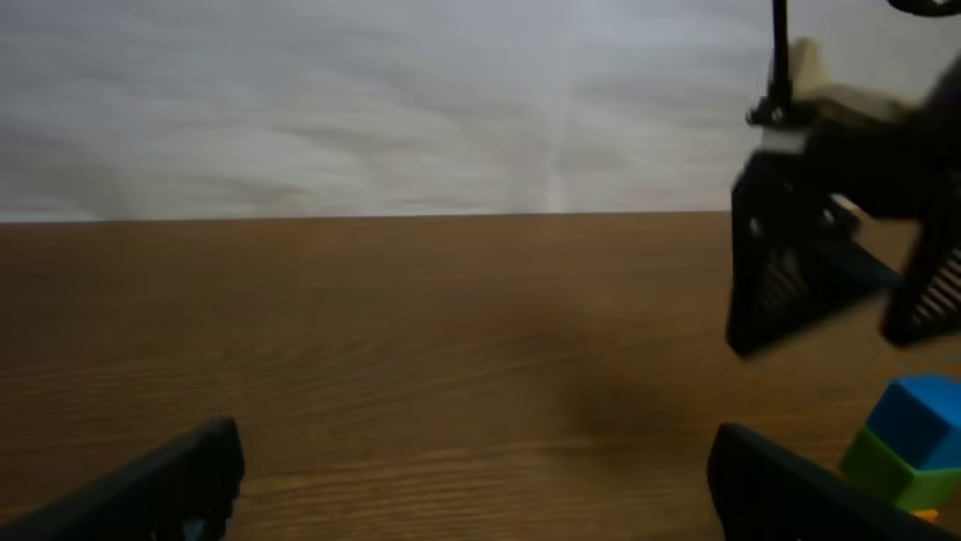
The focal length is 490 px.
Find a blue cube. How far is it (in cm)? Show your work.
Location: (916, 415)
Edges: (913, 376), (913, 466)
Size in pixels = 466 - 376 = 90 px
Real size ≈ 3.9 cm
Depth = focal length · real size / size in pixels = 490 · 3.9 / 90 = 21.2 cm
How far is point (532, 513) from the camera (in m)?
0.28
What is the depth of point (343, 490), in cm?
28.5
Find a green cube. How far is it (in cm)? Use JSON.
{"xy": [906, 487], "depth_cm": 21.6}
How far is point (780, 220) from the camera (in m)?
0.20
